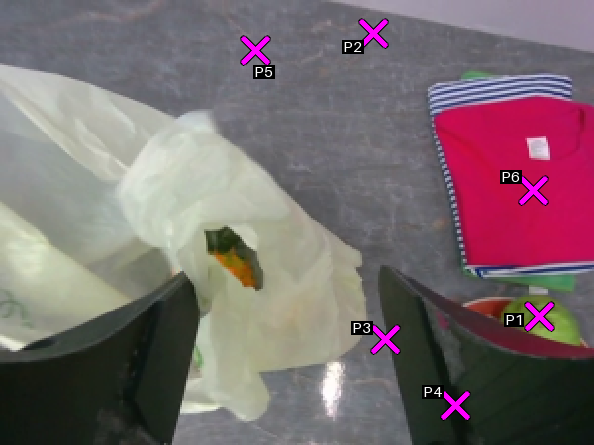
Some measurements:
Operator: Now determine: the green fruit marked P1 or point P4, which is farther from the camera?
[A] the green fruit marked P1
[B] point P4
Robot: [A]
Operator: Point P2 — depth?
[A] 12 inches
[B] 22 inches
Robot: [B]
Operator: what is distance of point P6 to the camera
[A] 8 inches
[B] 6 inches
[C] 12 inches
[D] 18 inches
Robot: [D]
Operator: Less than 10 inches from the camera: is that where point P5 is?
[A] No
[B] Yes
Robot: [A]
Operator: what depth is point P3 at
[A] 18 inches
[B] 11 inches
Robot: [A]
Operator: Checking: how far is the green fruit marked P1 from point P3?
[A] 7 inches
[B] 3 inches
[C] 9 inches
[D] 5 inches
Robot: [A]
